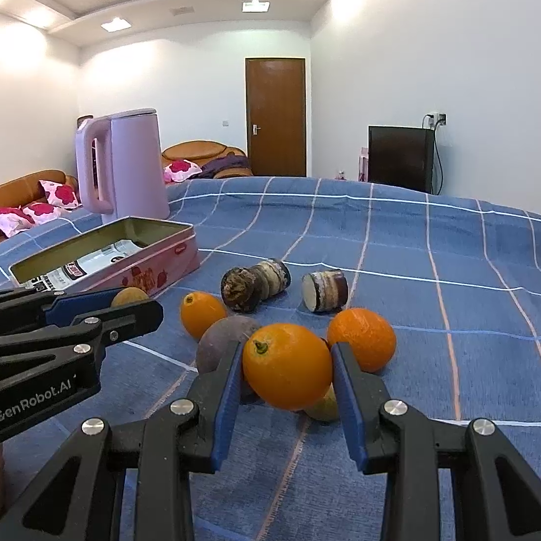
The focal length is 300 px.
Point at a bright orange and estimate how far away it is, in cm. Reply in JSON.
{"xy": [201, 310], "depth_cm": 20.8}
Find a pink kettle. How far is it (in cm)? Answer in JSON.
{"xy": [124, 184], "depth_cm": 45.4}
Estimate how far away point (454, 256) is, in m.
0.358
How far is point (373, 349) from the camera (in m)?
0.174
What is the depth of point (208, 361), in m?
0.153
